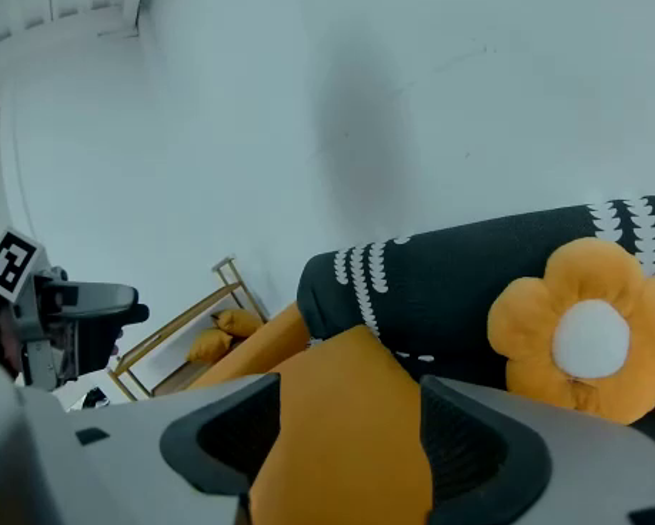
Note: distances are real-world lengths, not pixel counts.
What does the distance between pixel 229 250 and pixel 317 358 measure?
1070mm

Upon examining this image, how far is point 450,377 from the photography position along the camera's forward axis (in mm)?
382

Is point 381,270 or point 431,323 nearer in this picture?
point 431,323

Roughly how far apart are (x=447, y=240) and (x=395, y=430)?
347 mm

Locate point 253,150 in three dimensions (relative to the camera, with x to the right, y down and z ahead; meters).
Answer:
(-0.275, -0.409, 0.738)

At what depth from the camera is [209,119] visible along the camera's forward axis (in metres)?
0.849

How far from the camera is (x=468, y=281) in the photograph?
0.355 metres

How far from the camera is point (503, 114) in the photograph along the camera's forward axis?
253 mm

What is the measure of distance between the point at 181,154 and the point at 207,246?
620mm

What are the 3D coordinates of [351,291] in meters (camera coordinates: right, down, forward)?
(0.067, 0.081, 0.591)

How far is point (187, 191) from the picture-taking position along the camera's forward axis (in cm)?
120.2

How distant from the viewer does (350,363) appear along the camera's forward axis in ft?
1.299

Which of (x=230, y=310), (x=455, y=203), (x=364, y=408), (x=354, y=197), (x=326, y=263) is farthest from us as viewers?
(x=230, y=310)

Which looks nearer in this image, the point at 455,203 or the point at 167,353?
the point at 455,203

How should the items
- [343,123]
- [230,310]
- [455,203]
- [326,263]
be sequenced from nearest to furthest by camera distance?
[455,203] < [343,123] < [326,263] < [230,310]

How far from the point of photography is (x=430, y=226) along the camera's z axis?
0.437m

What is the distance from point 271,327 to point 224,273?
57.0 cm

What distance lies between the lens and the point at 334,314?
2.182 feet

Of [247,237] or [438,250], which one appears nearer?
[438,250]

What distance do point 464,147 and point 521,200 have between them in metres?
0.140

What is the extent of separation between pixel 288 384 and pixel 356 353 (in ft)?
0.516

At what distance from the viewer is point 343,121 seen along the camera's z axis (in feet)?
1.526

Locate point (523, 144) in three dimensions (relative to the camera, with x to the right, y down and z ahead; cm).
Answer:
(31.5, -20.4, 25.1)
